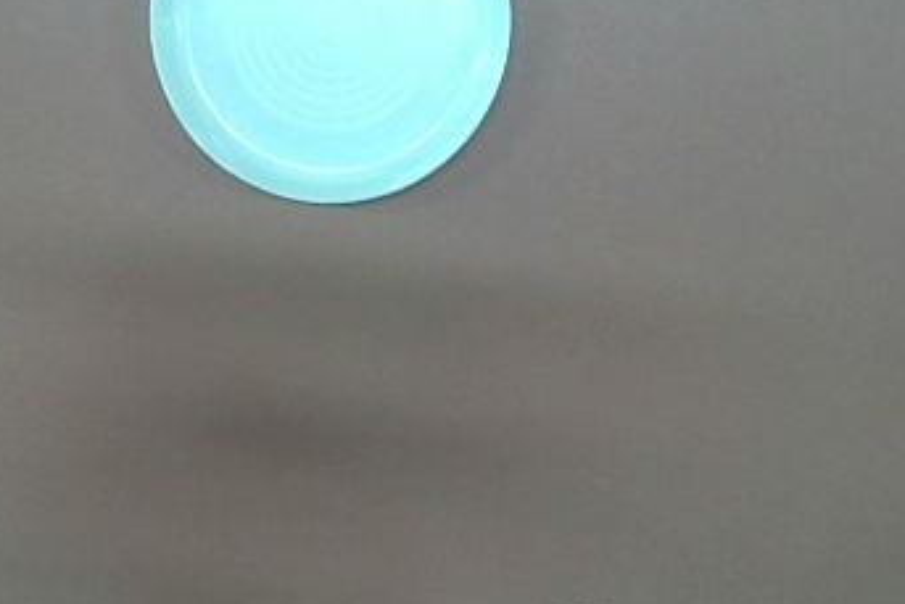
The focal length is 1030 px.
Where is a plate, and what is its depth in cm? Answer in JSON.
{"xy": [328, 1], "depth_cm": 53.2}
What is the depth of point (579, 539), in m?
0.58
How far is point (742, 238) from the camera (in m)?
0.54
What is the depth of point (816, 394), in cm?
55.5
